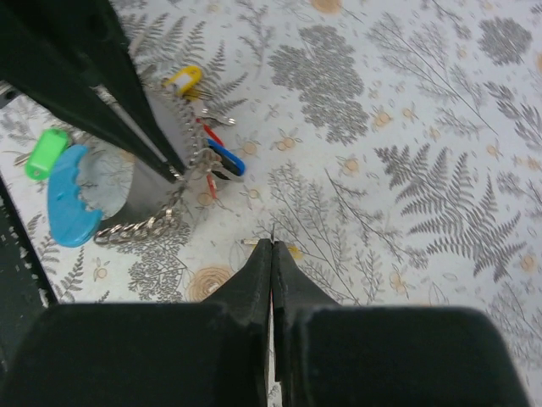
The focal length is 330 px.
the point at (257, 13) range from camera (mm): 333
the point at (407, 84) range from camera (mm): 325
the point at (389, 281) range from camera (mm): 280
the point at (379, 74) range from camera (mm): 326
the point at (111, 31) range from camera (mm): 133
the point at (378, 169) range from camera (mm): 302
